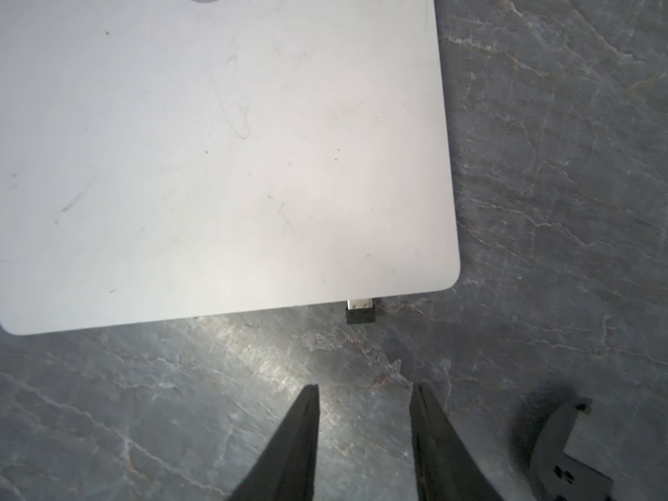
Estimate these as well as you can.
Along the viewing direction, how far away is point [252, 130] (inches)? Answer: about 5.4 in
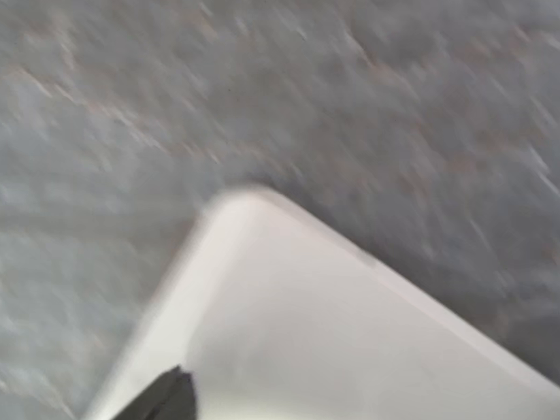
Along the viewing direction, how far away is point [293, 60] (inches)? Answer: about 4.2 in
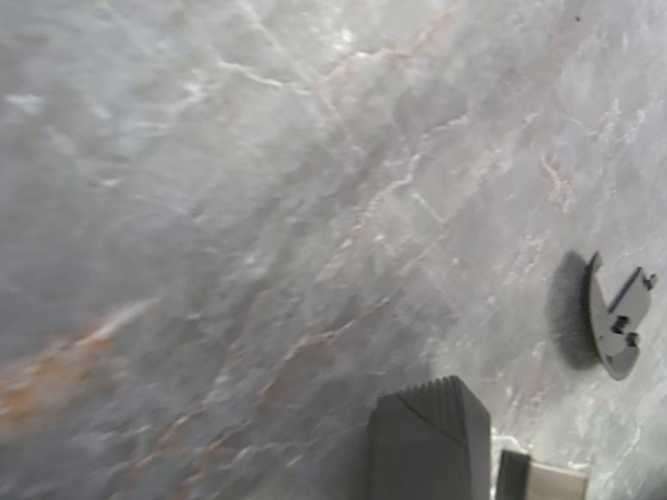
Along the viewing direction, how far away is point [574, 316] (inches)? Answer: about 6.7 in
